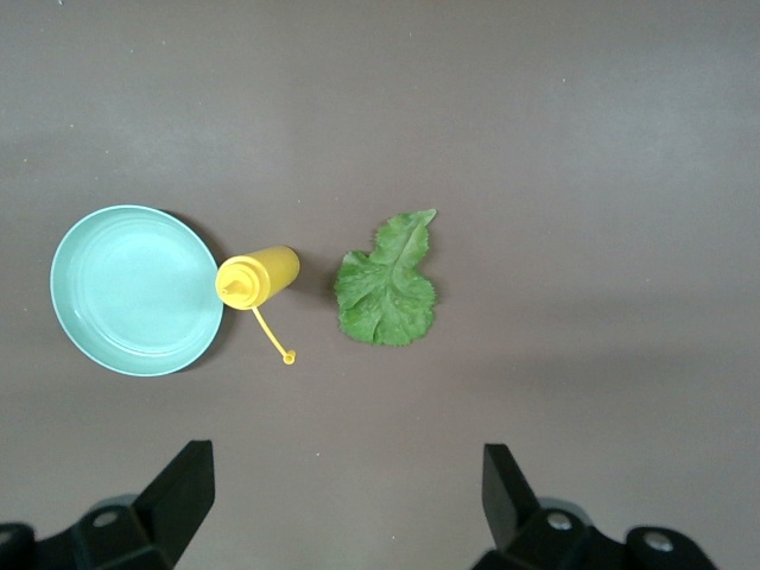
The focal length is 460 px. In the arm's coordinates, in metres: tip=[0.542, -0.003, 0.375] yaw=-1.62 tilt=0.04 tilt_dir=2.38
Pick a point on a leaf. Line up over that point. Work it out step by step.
Leaf: at (386, 302)
Spot straight below the gripper: (379, 290)
Error right in the picture ≈ 0.008 m
Error up in the picture ≈ -0.014 m
Picture right, in the arm's axes = (cos(yaw), sin(yaw)) = (cos(-1.62), sin(-1.62)) = (-0.049, -0.999)
Picture up, in the arm's axes = (-sin(yaw), cos(yaw)) = (0.999, -0.049)
Move = error right × picture right + error up × picture up = 0.008 × (-0.049, -0.999) + (-0.014) × (0.999, -0.049) = (-0.014, -0.007) m
Target = tip + move = (0.542, -0.003) + (-0.014, -0.007) = (0.528, -0.010) m
Length of the move = √((-0.014)² + (-0.007)²) = 0.016 m
Lined up already (within 0.02 m)? 0.016 < 0.02, so yes
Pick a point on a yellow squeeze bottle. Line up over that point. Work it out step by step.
Yellow squeeze bottle: at (252, 278)
Spot straight below the gripper: (379, 290)
Error right in the picture ≈ -0.103 m
Error up in the picture ≈ 0.034 m
Picture right, in the arm's axes = (cos(yaw), sin(yaw)) = (cos(-1.62), sin(-1.62)) = (-0.049, -0.999)
Picture up, in the arm's axes = (-sin(yaw), cos(yaw)) = (0.999, -0.049)
Move = error right × picture right + error up × picture up = -0.103 × (-0.049, -0.999) + 0.034 × (0.999, -0.049) = (0.039, 0.101) m
Target = tip + move = (0.542, -0.003) + (0.039, 0.101) = (0.581, 0.098) m
Length of the move = √(0.039² + 0.101²) = 0.108 m
Lined up already (within 0.02 m)? 0.108 ≥ 0.02, so no
